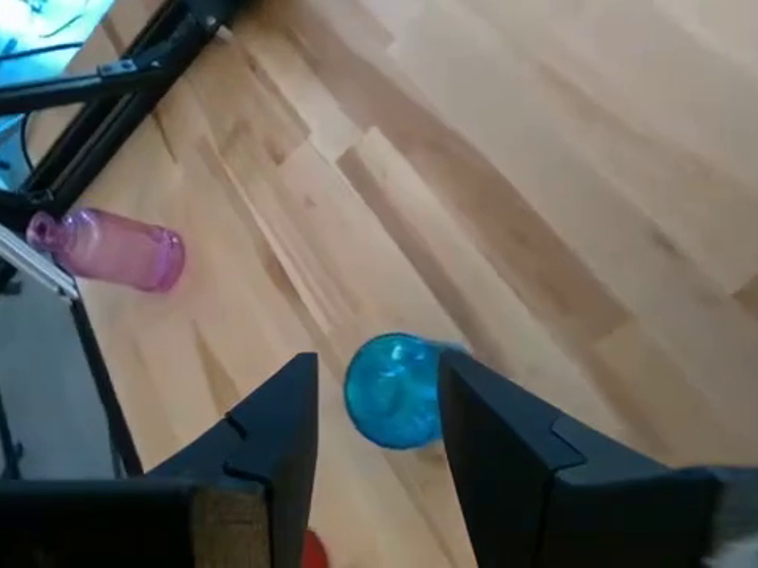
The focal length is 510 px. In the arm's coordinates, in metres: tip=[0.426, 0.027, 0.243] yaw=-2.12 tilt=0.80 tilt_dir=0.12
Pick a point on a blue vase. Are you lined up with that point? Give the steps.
Blue vase: at (392, 371)
Spot straight below the gripper: (565, 394)
Offset right in the picture ≈ -0.070 m
Offset up in the picture ≈ 0.011 m
Picture right, in the arm's axes = (cos(yaw), sin(yaw)) = (cos(-2.12), sin(-2.12)) = (-0.522, -0.853)
Picture up, in the arm's axes = (-sin(yaw), cos(yaw)) = (0.853, -0.522)
Move = offset right · picture right + offset up · picture up = -0.070 · (-0.522, -0.853) + 0.011 · (0.853, -0.522) = (0.046, 0.054) m
New position = tip + move = (0.426, 0.027) + (0.046, 0.054) = (0.472, 0.081) m
Distance to move = √(0.046² + 0.054²) = 0.071 m
Lined up (within 0.02 m)? 0.071 ≥ 0.02, so no
